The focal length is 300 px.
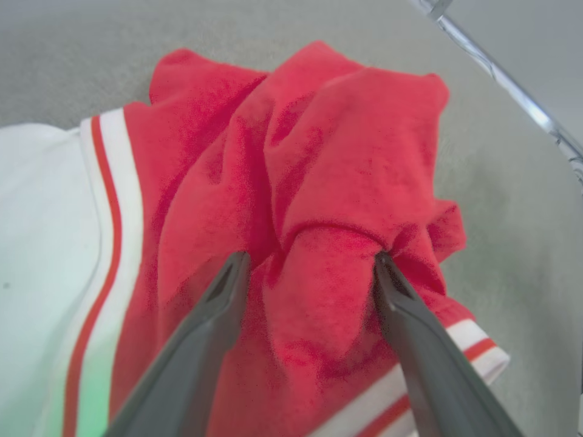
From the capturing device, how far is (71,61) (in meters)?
0.183

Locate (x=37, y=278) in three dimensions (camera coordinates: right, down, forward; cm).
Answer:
(-10.2, 2.4, 12.4)

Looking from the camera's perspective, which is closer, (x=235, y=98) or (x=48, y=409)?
(x=48, y=409)

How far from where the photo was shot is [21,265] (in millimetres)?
125

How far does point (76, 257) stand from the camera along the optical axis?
13.1cm

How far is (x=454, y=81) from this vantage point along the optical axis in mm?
347

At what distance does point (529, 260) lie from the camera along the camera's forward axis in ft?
0.822

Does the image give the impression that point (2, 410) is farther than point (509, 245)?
No

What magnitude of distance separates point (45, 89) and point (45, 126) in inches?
1.18

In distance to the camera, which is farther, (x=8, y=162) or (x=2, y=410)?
(x=8, y=162)

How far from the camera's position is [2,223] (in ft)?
0.427

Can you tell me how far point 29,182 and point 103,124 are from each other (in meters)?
0.042

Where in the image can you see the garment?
[319,152]

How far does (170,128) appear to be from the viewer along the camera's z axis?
0.158 meters

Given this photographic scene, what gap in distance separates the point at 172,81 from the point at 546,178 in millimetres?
402

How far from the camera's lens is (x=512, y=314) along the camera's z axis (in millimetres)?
214

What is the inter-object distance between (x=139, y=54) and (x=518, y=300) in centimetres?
33.2

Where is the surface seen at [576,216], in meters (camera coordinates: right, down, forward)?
(0.331, -0.001, 0.317)
